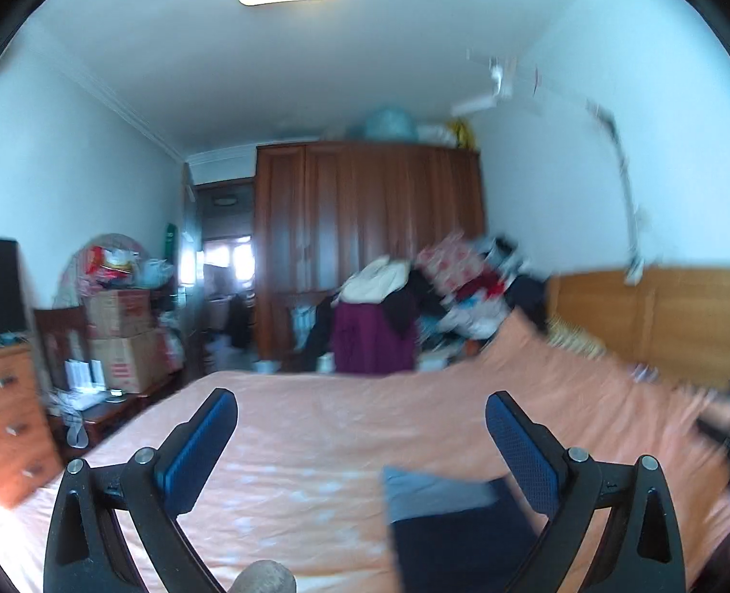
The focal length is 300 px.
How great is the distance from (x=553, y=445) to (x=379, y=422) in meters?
0.87

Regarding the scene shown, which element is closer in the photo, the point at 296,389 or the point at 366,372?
the point at 296,389

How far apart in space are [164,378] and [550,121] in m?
3.16

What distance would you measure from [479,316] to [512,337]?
297 mm

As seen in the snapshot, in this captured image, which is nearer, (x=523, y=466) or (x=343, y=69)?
(x=523, y=466)

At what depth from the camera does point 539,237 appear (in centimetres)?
173.1

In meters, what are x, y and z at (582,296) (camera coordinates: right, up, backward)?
(1.154, 0.010, -1.274)

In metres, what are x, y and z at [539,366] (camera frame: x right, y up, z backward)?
(0.749, -0.293, -1.097)

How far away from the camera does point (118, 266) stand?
162.2 centimetres

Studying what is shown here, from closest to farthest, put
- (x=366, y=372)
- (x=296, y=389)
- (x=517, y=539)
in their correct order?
(x=517, y=539) → (x=296, y=389) → (x=366, y=372)

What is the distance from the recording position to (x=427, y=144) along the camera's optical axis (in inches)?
95.73

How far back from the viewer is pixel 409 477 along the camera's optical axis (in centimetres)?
53.5

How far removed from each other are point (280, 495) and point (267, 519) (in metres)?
0.08

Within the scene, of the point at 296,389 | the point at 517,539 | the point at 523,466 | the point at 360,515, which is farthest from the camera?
the point at 296,389

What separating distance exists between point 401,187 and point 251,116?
5.187 feet

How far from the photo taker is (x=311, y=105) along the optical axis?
223.4 centimetres

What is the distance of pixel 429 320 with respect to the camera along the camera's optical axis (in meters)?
1.85

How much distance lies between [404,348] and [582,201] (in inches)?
54.39

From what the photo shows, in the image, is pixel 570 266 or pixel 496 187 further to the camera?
pixel 496 187

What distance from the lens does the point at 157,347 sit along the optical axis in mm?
1727

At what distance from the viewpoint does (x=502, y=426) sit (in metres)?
0.09

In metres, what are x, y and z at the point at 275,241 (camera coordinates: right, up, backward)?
(-0.741, 0.458, -2.371)

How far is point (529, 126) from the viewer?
164.0cm
